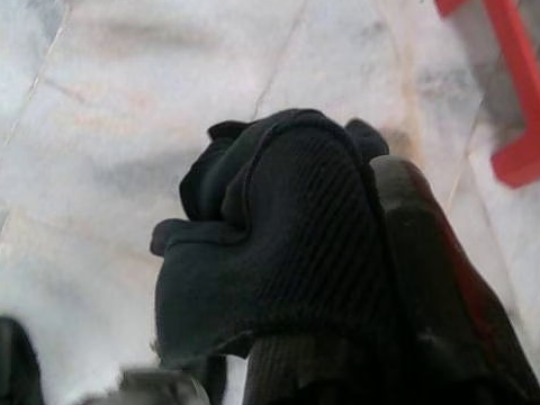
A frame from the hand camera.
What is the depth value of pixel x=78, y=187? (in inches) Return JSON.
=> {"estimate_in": 25.5}
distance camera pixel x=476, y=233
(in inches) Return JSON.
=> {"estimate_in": 26.7}
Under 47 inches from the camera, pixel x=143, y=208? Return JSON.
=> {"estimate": true}
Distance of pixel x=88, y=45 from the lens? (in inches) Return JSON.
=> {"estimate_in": 26.3}
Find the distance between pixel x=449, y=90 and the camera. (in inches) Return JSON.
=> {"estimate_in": 27.3}
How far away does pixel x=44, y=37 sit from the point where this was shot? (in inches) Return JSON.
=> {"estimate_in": 26.2}
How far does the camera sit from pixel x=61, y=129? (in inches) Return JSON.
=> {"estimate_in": 25.8}
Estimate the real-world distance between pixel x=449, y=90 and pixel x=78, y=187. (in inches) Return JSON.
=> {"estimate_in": 22.4}
